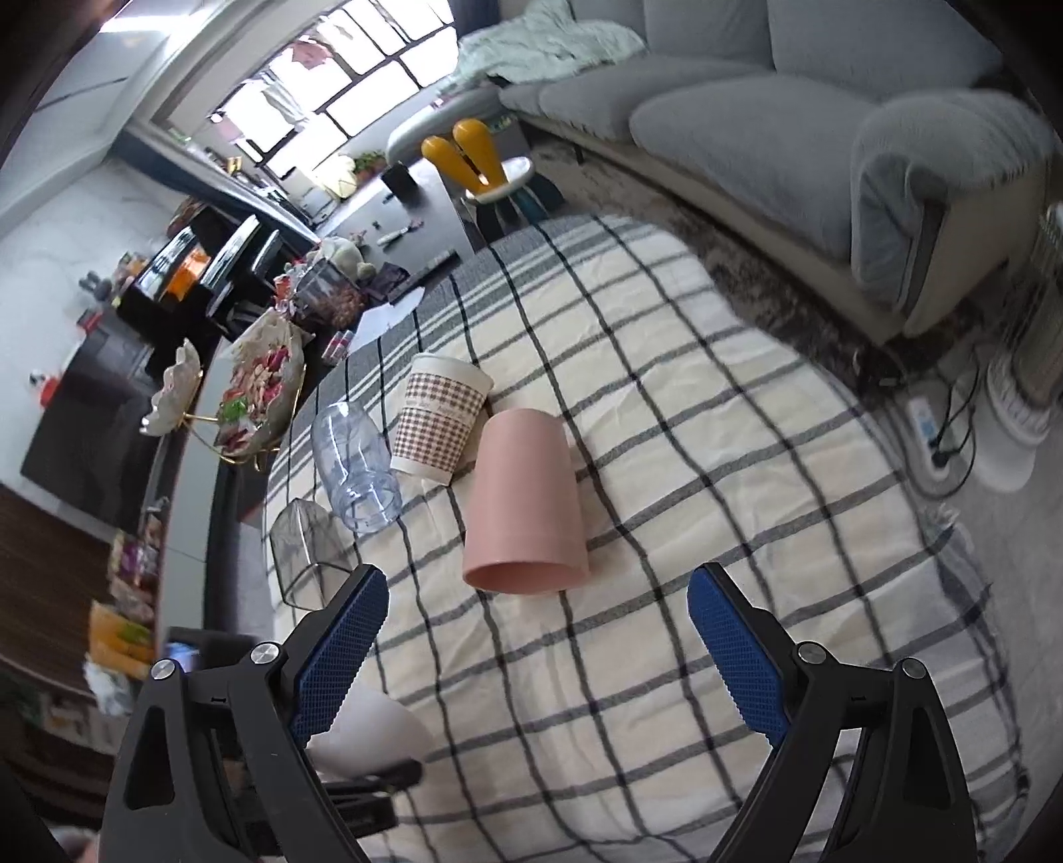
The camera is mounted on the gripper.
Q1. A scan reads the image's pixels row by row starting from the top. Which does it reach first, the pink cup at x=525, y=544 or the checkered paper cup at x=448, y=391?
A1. The checkered paper cup.

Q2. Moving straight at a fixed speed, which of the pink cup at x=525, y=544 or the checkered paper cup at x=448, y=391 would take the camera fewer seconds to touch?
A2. The pink cup.

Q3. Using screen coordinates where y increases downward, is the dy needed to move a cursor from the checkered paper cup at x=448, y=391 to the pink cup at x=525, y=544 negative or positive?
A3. Positive.

